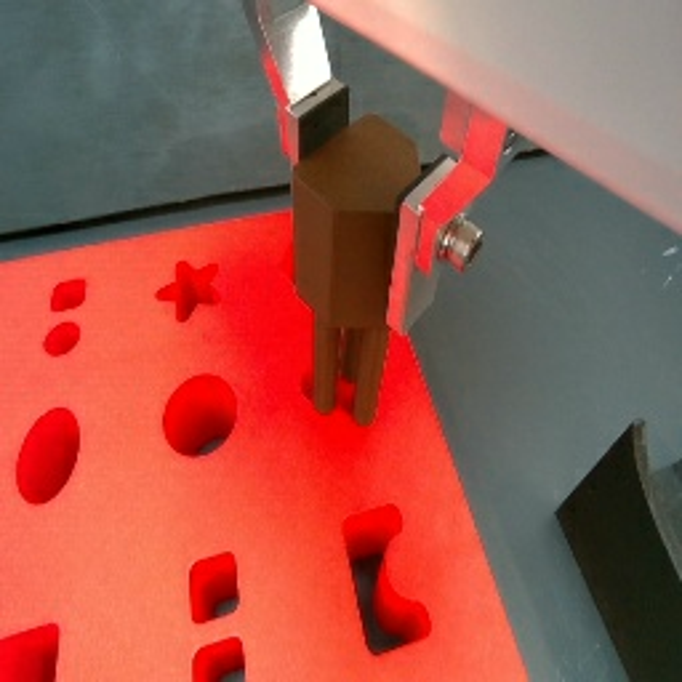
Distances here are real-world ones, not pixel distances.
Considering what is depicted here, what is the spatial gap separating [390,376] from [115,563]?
0.451 ft

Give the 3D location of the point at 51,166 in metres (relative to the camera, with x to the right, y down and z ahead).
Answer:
(-0.219, -0.104, 0.321)

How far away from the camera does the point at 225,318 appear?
0.23m

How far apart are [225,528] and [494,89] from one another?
0.517ft

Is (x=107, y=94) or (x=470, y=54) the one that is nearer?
(x=470, y=54)

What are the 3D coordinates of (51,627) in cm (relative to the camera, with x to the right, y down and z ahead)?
(-10.7, 8.1, 15.8)

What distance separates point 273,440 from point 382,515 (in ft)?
0.18

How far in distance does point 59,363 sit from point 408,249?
19.2 cm

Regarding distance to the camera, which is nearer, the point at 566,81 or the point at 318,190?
the point at 566,81

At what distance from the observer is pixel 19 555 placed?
0.550ft

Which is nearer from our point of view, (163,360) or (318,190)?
(318,190)

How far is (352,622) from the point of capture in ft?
0.53

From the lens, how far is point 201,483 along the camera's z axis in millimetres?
185

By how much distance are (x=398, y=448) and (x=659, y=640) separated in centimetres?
12.5

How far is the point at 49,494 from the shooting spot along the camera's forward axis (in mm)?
205

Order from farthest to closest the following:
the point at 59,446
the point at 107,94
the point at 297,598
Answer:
1. the point at 107,94
2. the point at 59,446
3. the point at 297,598

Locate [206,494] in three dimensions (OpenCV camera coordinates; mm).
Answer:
(-55, 49, 182)

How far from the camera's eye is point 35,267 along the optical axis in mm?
245

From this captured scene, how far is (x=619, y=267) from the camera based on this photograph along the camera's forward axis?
33.3 centimetres

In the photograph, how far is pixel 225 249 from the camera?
0.26 m

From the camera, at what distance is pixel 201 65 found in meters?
0.33

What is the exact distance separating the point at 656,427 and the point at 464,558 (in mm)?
178

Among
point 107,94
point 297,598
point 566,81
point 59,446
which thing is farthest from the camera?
point 107,94
